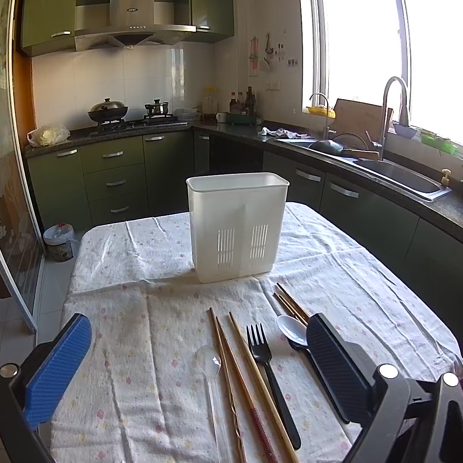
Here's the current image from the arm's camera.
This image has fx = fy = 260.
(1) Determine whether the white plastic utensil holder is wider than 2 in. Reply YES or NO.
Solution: YES
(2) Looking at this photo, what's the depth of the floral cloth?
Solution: About 15.8 in.
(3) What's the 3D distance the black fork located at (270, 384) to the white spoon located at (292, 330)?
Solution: I get 3.3 in.
